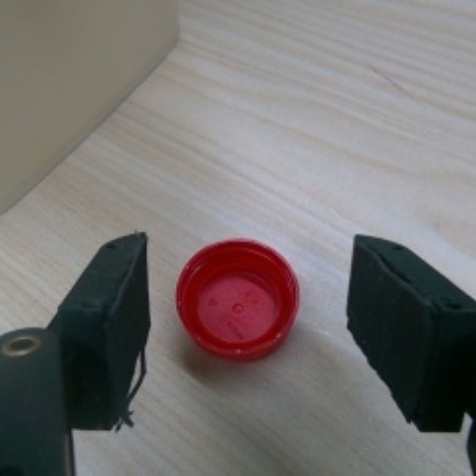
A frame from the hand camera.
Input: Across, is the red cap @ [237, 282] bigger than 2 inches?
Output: No.
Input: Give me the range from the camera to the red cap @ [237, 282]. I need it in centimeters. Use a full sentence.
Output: The range from the camera to the red cap @ [237, 282] is 12.5 centimeters.
